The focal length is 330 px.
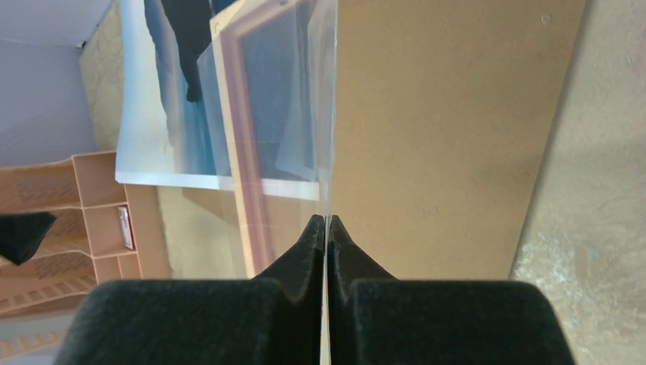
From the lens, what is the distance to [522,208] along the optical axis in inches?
7.05

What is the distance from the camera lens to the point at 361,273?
83mm

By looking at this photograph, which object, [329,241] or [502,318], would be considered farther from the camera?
[329,241]

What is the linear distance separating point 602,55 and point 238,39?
0.912 feet

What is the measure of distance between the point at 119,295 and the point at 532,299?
4.1 centimetres

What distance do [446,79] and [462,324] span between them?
0.192m

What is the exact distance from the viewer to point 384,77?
224 millimetres

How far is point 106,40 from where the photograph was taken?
586 mm

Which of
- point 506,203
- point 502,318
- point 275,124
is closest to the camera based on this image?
point 502,318

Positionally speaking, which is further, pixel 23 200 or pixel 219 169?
pixel 23 200

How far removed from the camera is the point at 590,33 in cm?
15.1

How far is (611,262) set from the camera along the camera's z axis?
0.524 ft

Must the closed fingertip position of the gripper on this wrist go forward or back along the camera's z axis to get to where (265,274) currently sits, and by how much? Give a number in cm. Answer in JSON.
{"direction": "back", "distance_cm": 6.7}

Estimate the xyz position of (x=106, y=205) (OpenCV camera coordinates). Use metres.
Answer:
(-0.351, 0.027, 0.516)

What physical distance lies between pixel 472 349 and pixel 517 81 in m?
0.181

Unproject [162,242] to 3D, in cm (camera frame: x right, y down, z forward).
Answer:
(-27.5, 9.0, 54.3)

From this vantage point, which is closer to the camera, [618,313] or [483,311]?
[483,311]

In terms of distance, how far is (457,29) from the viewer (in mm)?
188

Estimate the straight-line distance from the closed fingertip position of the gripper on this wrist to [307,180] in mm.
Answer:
139

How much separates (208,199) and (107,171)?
0.243m

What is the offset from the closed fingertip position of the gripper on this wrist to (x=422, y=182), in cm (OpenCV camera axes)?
(6.3, -1.9, 6.8)

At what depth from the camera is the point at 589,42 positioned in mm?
152

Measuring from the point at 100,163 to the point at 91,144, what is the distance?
30.6cm

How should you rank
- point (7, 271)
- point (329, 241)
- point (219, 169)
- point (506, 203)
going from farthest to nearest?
point (7, 271), point (219, 169), point (506, 203), point (329, 241)

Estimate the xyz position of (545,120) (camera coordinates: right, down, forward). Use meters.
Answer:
(0.110, -0.034, 0.166)

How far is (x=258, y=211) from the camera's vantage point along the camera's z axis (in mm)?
332

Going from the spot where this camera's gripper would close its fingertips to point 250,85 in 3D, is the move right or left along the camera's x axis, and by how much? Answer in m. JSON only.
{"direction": "left", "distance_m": 0.075}
